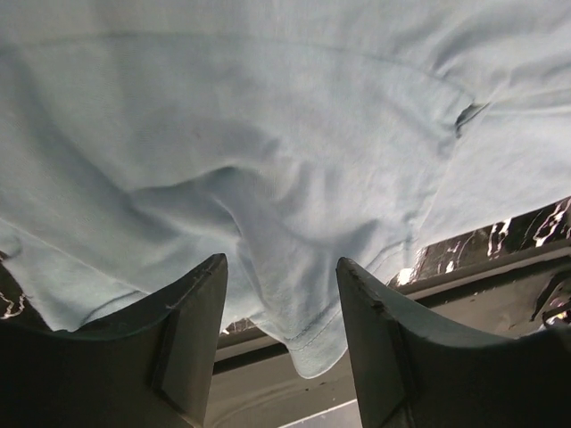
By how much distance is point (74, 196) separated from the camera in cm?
14.4

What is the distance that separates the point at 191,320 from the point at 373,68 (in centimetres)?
13.4

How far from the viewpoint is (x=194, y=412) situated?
9.5 centimetres

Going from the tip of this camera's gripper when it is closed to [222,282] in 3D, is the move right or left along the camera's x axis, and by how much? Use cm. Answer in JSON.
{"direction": "left", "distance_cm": 2.3}

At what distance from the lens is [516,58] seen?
182mm

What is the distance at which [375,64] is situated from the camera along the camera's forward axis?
0.517ft

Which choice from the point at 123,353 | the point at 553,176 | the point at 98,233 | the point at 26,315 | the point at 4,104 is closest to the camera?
the point at 123,353

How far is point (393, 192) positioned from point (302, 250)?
2.64 inches

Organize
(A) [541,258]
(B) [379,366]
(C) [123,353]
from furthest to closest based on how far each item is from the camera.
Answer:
(A) [541,258], (B) [379,366], (C) [123,353]

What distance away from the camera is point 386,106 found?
0.569ft

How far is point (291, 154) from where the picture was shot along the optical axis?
0.570 ft

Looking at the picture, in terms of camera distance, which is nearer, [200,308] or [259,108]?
[200,308]

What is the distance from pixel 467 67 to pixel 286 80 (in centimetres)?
9.6

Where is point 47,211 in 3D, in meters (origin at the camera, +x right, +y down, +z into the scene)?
(-0.098, -0.002, 0.141)

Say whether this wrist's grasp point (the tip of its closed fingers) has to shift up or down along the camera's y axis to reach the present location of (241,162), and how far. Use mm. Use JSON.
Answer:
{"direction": "up", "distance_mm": 45}

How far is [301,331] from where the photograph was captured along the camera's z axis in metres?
0.208

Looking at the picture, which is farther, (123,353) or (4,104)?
(4,104)

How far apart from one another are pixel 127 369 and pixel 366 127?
15.6 centimetres

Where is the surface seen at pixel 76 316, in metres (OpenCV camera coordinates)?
(-0.102, 0.048, 0.167)

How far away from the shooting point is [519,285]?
0.351 m

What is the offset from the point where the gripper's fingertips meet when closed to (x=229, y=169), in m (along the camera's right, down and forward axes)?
(-0.025, -0.042, 0.017)

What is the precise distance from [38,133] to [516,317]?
0.462 meters

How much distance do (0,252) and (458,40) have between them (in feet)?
0.754

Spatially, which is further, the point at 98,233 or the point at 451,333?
the point at 98,233

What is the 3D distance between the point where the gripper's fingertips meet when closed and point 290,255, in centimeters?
4.5

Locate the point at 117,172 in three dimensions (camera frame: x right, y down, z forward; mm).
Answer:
(-72, -19, 147)

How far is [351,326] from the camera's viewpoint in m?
0.116
